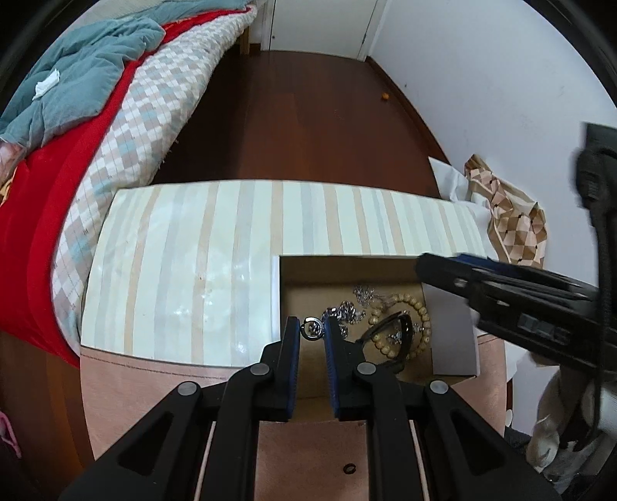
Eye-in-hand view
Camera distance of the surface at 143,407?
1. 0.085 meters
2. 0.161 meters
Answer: 2.
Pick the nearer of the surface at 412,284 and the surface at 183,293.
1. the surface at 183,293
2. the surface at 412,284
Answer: 1.
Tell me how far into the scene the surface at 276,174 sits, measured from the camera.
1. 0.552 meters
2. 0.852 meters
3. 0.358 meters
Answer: 2.
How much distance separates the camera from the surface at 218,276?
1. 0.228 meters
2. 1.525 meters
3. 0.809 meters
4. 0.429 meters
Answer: 1.
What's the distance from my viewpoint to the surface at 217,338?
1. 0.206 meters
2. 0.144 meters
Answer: 1.
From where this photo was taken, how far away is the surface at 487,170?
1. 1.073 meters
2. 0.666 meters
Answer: 2.
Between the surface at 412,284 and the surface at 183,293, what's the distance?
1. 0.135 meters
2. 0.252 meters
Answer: 2.
